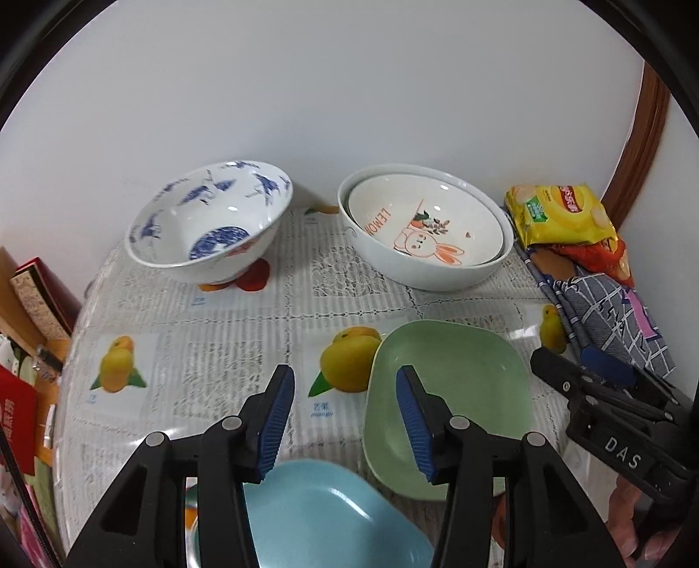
The range from the camera to the light blue plate at x=332, y=520 is 0.137 m.
In the depth comparison of the rabbit-print bowl at x=428, y=227 and the green plate at x=463, y=385, the closer one is the green plate.
From the lens, the blue-and-white bowl at x=210, y=227 is about 0.290 m away.
The vector from the blue-and-white bowl at x=210, y=227 to the light blue plate at x=332, y=520 has a length of 0.324 m.
The point at x=351, y=146 and the point at x=284, y=453 differ in depth, and the closer of them is the point at x=284, y=453.
